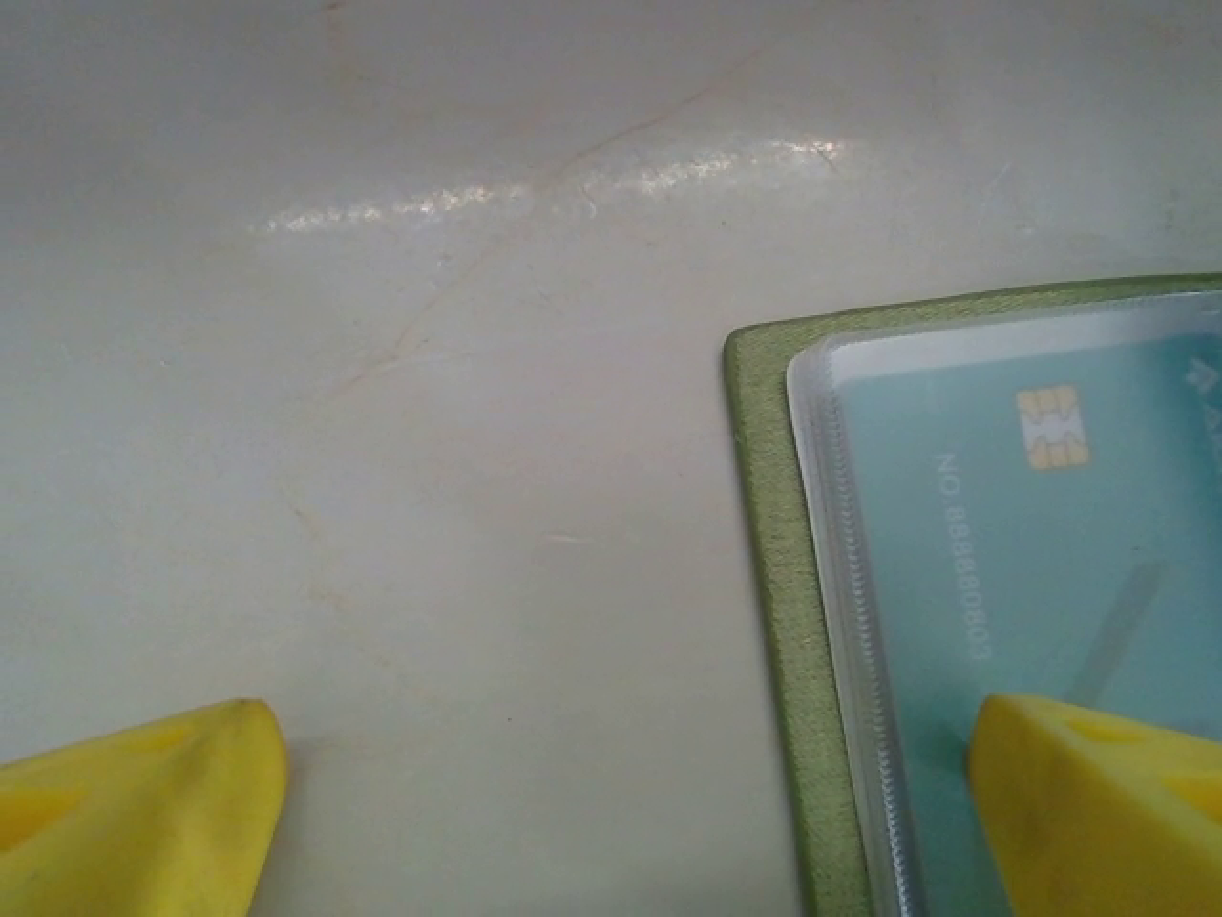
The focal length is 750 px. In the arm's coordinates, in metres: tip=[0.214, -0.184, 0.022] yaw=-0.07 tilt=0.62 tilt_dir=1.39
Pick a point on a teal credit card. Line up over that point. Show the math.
Teal credit card: pixel (1037, 488)
Where the gripper would land: (618, 722)
Gap right in the image: about 0.056 m
Gap up in the image: about 0.031 m
Image right, in the arm's axes = (cos(yaw), sin(yaw)) = (cos(-0.07), sin(-0.07)) = (0.998, -0.070)
Image up, in the arm's axes = (-sin(yaw), cos(yaw)) = (0.070, 0.998)
Move = gap right * image right + gap up * image up = 0.056 * (0.998, -0.070) + 0.031 * (0.070, 0.998) = (0.058, 0.027) m
Goal = tip + move = (0.214, -0.184) + (0.058, 0.027) = (0.272, -0.157) m
Distance to move = sqrt(0.058^2 + 0.027^2) = 0.064 m
Lined up before the move (within 0.02 m)? 0.064 >= 0.02, so no
